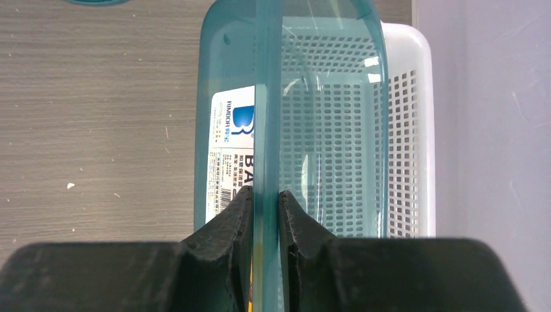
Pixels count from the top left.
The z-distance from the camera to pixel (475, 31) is 0.356 m.
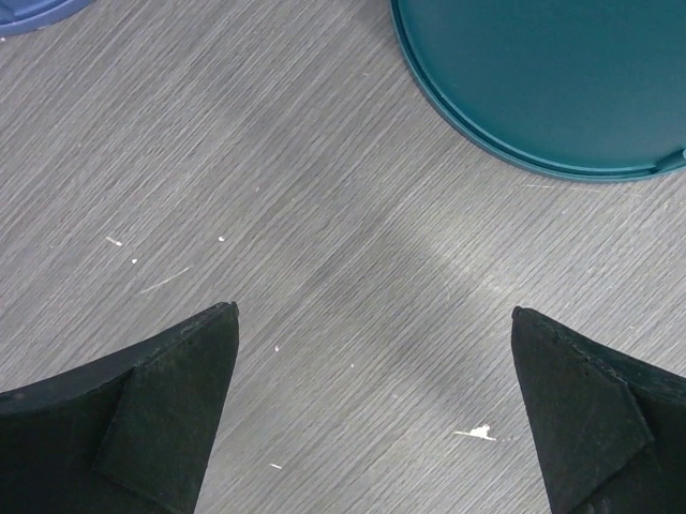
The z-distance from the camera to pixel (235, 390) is 0.279 m.
